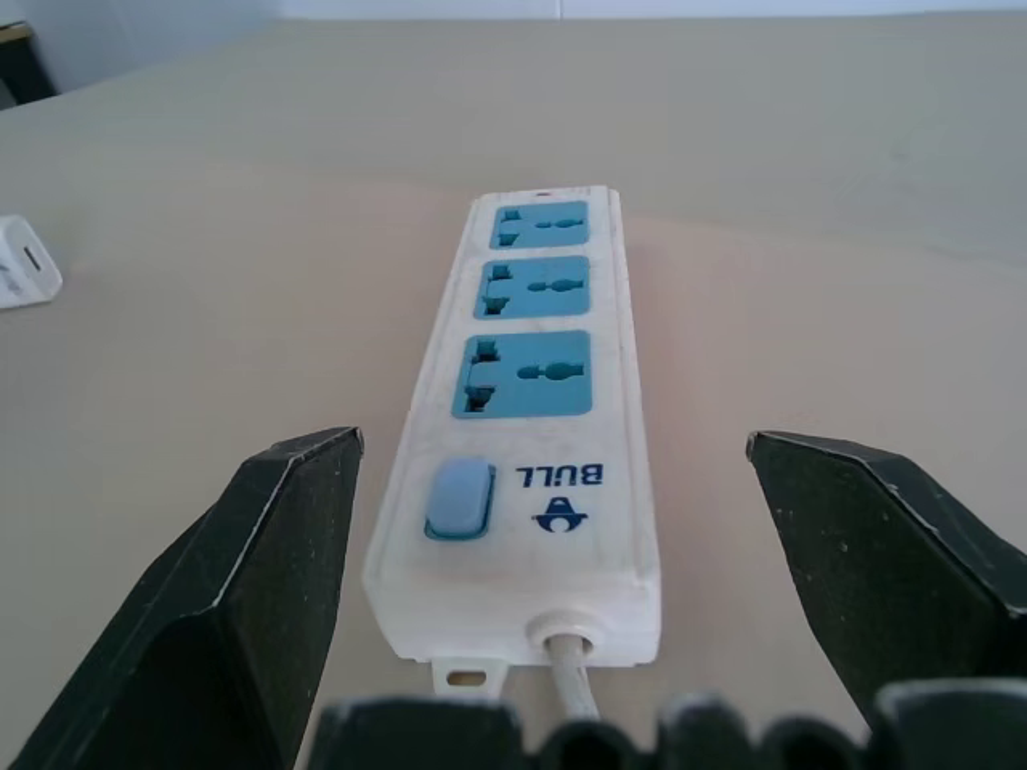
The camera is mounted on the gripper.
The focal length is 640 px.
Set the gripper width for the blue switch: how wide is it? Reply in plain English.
The width of the blue switch is 1.2 centimeters.
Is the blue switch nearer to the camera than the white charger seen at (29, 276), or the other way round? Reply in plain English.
Depth-wise, of the white charger seen at (29, 276) and the blue switch, the nearer is the blue switch.
